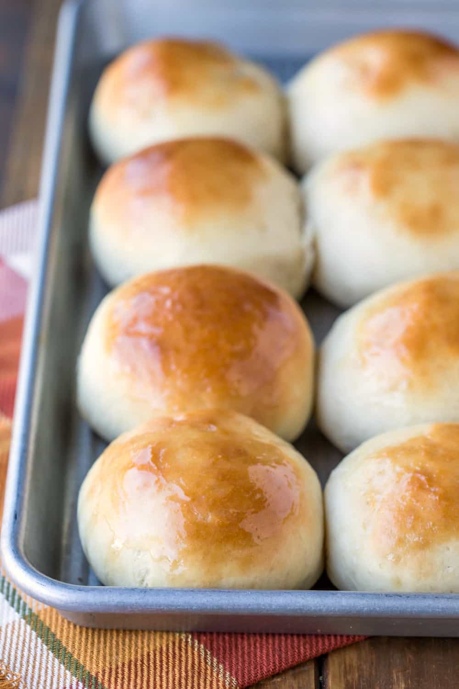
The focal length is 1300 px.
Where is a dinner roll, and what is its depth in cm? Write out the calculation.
Pixel: (202, 507)
Endpoints: (80, 501), (321, 513)
Span in the image = √((321 − 80)² + (513 − 501)²) = 241 px
Real span ≈ 7.3 cm
Depth = focal length × real span ÷ span in the image = 1300 × 7.3 ÷ 241 = 39.4 cm
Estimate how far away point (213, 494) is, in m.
0.385
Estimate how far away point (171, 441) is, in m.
0.401
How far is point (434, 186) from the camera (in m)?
0.486
